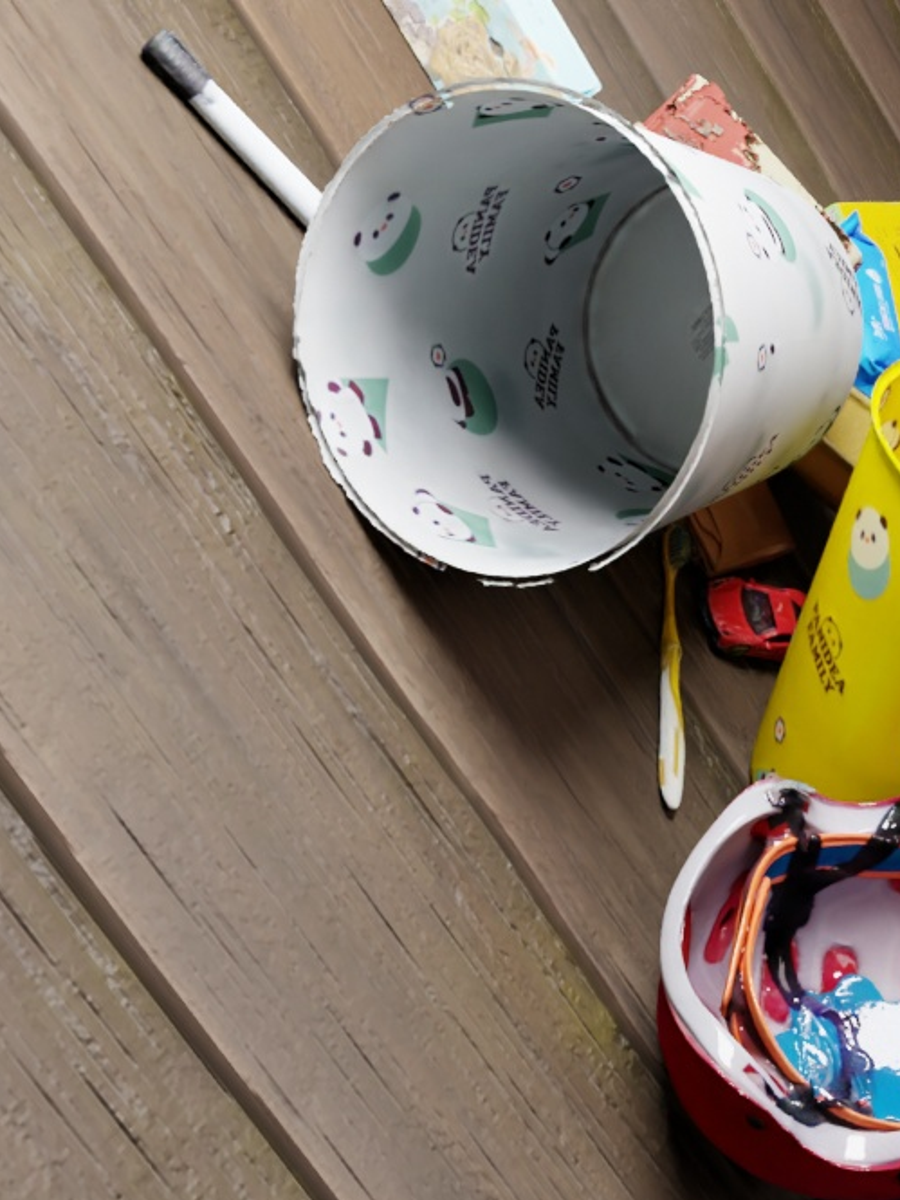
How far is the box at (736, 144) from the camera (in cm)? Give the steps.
Edge pixels: (650, 114), (861, 258)
Actual size ≈ 17.2 cm
Size in the image = sqrt((861 - 650)^2 + (258 - 114)^2) = 255 px
Focal length ≈ 1650 px
Depth = focal length * actual size / size in the image = 1650 * 17.2 / 255 = 111.3 cm
